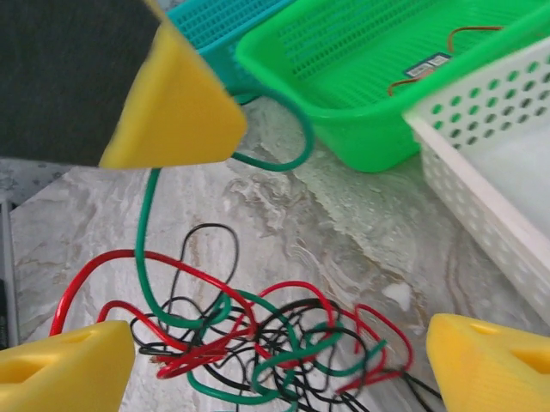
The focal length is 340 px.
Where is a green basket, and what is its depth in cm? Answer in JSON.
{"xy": [333, 55], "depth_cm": 44.5}
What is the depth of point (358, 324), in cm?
23.7
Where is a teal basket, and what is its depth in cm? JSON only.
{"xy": [215, 25], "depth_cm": 60.1}
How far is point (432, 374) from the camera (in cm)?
20.4
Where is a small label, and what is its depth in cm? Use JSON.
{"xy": [415, 72], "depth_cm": 39.0}
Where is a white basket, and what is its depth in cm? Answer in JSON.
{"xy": [482, 130], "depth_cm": 27.3}
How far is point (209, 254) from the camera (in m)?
0.330
